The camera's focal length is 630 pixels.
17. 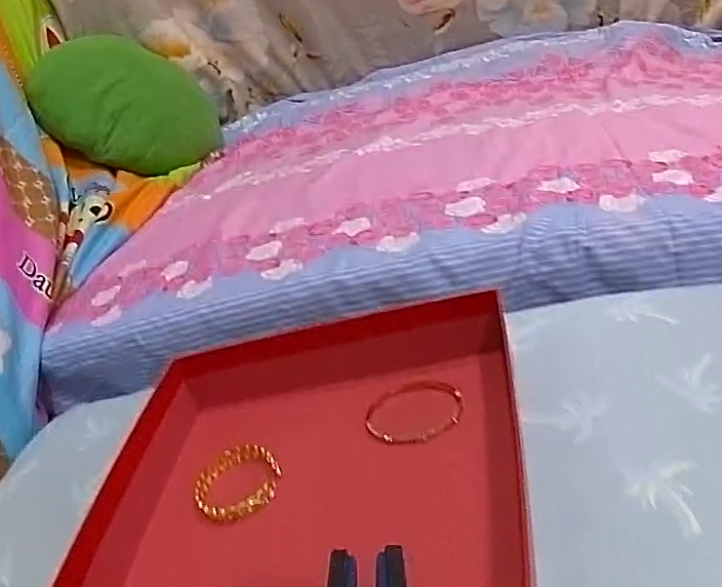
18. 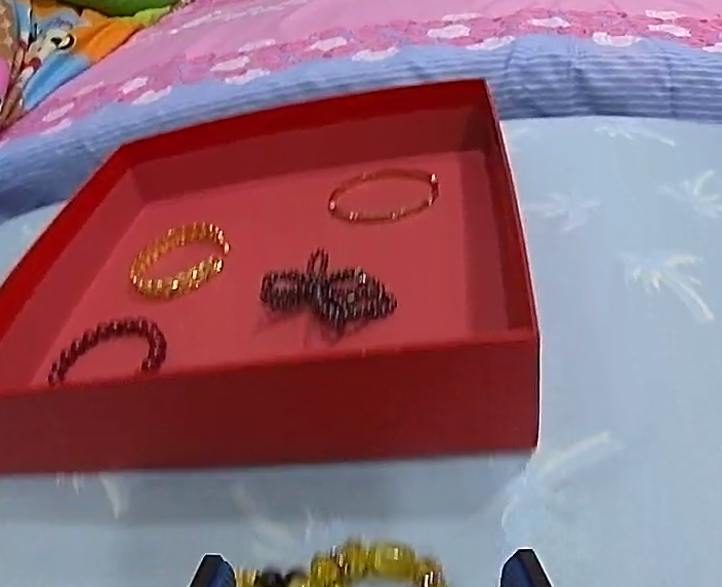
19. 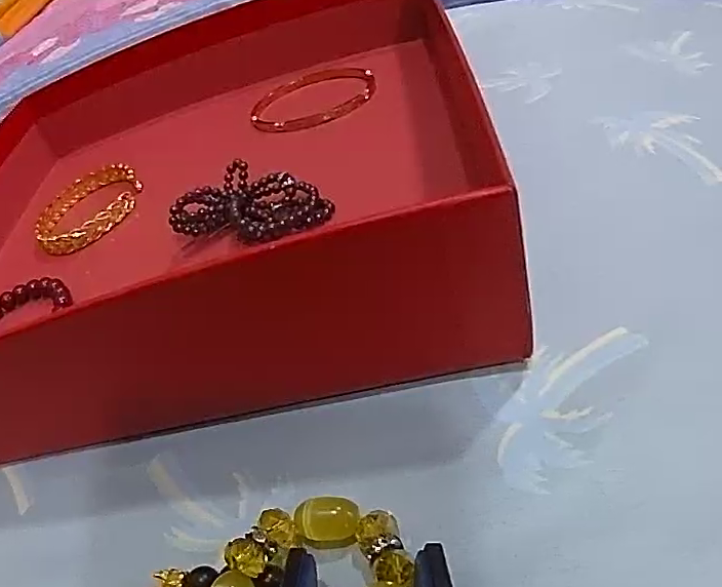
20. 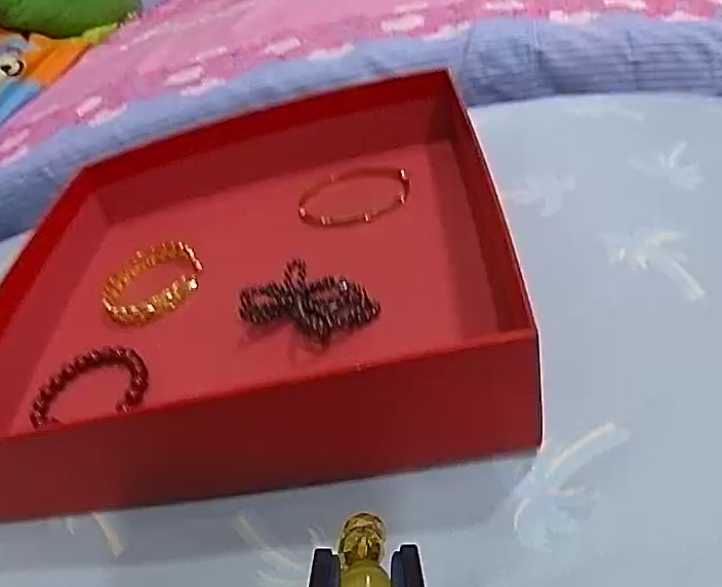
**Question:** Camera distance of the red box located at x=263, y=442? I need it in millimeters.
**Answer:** ~188 mm

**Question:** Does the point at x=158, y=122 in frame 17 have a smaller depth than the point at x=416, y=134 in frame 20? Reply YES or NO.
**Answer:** NO

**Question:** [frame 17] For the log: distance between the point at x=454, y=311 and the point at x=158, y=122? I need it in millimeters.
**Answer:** ~752 mm

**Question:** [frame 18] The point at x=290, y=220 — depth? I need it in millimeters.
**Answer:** ~358 mm

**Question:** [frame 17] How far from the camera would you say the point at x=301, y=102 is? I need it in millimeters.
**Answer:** ~1219 mm

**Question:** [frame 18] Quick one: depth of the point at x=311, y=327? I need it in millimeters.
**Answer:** ~274 mm

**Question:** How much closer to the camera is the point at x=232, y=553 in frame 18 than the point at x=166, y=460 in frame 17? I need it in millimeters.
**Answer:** 219 mm

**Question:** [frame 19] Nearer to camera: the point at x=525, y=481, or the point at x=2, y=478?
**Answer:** The point at x=525, y=481

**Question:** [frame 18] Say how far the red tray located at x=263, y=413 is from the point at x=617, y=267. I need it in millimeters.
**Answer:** ~169 mm

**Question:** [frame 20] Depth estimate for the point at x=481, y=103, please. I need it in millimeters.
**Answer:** ~438 mm

